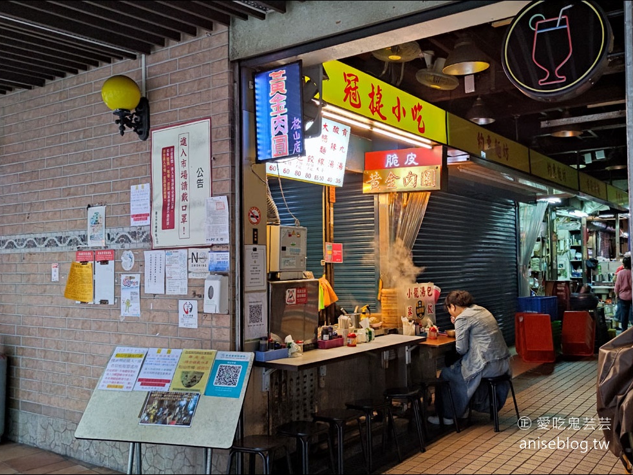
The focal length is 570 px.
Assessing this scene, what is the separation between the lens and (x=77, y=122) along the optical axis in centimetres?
563

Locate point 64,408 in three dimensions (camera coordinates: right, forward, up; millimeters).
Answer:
(-2442, 5548, -1657)

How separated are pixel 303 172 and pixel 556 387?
468 centimetres

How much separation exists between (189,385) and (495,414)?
336 cm

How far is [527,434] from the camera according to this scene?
5.79 meters

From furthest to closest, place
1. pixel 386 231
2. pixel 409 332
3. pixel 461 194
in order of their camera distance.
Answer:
pixel 461 194 → pixel 386 231 → pixel 409 332

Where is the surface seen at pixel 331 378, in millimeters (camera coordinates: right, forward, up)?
(149, 5491, -1350)

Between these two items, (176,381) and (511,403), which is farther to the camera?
(511,403)

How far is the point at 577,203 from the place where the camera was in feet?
47.3

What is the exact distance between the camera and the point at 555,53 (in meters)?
3.51

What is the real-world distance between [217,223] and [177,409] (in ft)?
4.68

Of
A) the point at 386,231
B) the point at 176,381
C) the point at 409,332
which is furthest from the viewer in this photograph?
the point at 386,231

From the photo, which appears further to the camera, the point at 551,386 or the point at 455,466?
the point at 551,386

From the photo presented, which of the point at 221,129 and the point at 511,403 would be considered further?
the point at 511,403

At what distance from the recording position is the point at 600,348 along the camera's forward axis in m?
4.08

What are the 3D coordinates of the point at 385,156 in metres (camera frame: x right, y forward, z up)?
(0.91, 7.52, 1.06)

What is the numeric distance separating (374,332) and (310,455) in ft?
5.42

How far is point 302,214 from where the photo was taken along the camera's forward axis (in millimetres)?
8299

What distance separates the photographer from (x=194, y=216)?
4704 mm

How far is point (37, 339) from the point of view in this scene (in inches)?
232

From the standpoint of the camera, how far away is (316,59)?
14.5ft

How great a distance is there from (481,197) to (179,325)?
728 centimetres

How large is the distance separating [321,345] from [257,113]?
7.16ft
